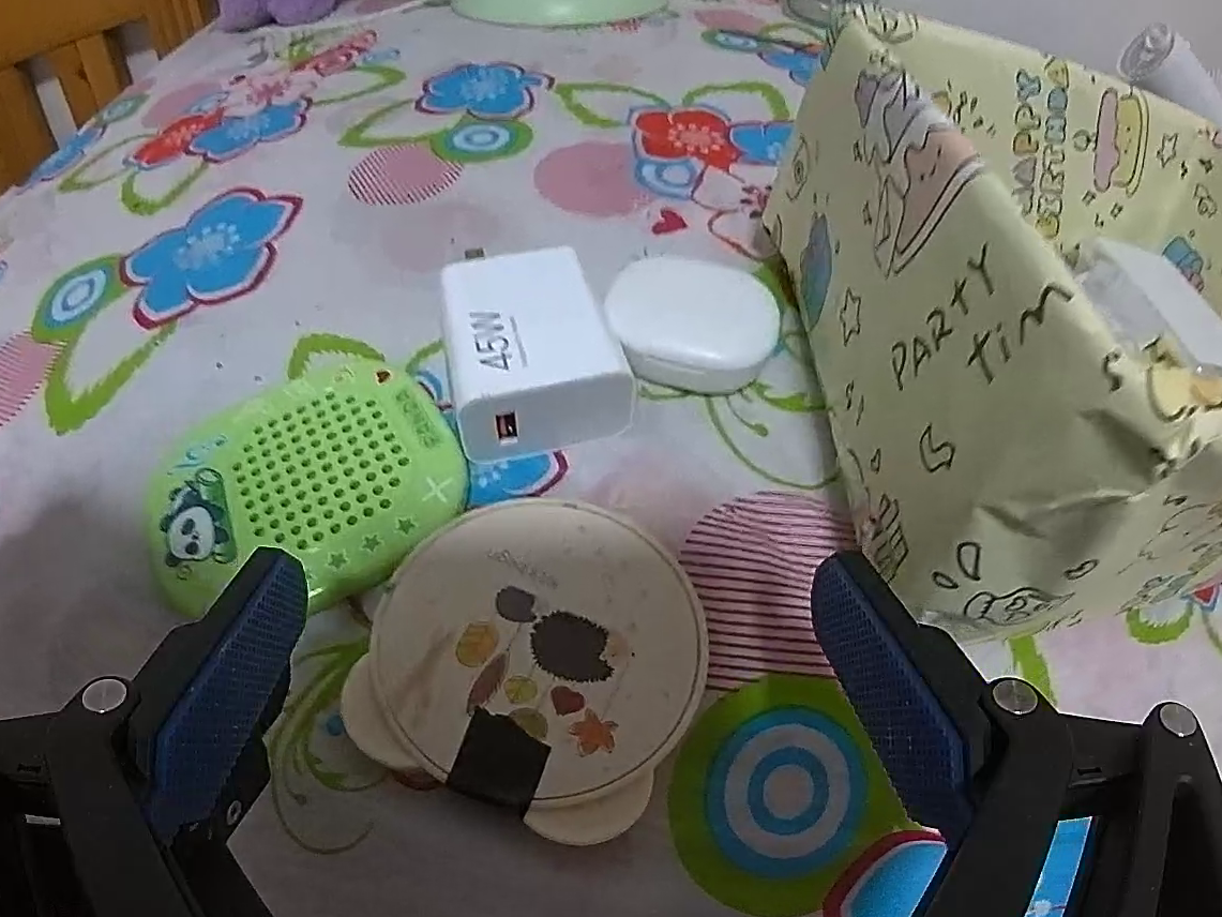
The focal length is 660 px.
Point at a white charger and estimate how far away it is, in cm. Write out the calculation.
Location: (541, 377)
Endpoints: (449, 365), (614, 338)
Span in the image = √((614 - 449)² + (365 - 338)²) = 167 px
Physical span ≈ 4.3 cm
Depth = focal length · physical span / span in the image = 660 · 4.3 / 167 = 17.0 cm
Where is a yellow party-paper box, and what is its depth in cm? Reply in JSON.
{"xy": [1035, 474], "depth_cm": 8.1}
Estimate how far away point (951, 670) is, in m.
0.070
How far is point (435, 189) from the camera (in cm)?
27.1
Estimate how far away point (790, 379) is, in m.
0.195
